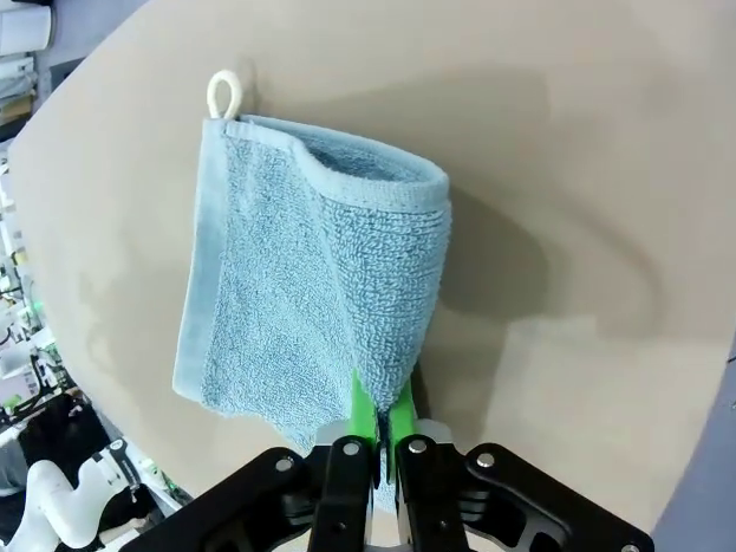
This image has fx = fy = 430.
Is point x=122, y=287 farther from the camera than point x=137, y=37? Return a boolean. True
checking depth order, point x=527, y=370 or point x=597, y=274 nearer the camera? Point x=597, y=274
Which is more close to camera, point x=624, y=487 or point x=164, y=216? Point x=624, y=487
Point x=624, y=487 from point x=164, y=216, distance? Approximately 13.8 inches
